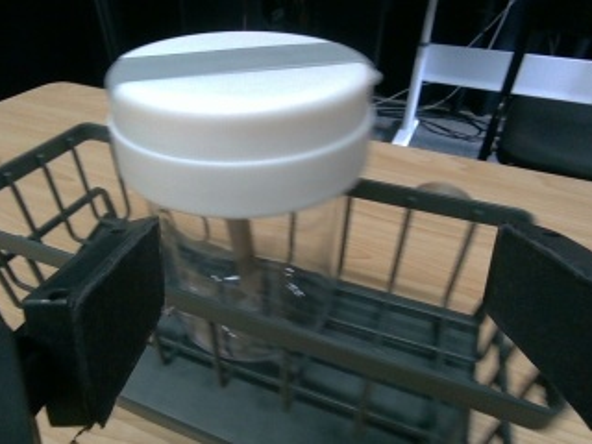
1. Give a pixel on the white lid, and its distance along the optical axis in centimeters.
(239,119), 9.9 centimeters
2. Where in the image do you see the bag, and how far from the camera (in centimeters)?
Not in view
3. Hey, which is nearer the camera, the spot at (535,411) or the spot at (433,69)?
The spot at (535,411)
